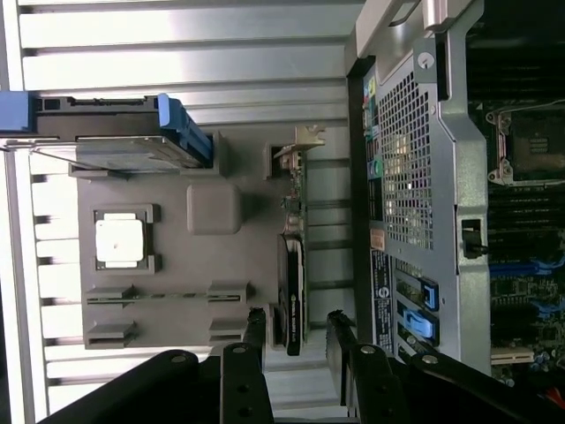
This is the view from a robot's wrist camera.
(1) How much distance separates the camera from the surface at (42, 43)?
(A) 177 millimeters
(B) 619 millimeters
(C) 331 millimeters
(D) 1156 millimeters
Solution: (C)
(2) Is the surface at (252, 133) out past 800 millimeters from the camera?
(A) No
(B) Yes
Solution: (A)
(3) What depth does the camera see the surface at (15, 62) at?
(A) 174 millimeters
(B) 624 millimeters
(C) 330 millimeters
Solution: (C)
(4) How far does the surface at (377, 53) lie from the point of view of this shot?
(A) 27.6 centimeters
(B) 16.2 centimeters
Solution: (A)
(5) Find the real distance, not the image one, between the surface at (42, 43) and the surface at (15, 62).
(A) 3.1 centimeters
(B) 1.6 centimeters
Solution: (A)
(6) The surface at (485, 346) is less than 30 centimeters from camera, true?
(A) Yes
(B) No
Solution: (A)
